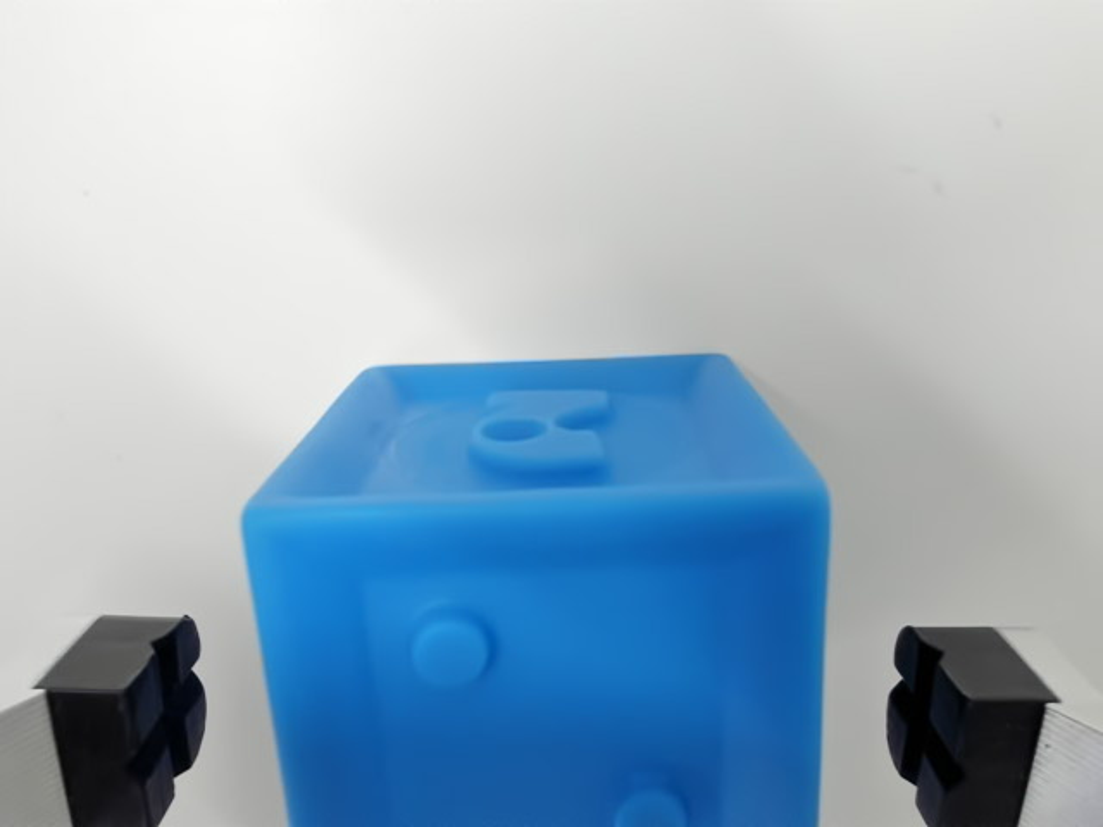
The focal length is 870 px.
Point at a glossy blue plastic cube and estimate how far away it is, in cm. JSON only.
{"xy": [538, 576], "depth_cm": 7.9}
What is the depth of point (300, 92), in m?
0.115
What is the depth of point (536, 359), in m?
0.125
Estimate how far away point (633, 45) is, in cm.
11.4
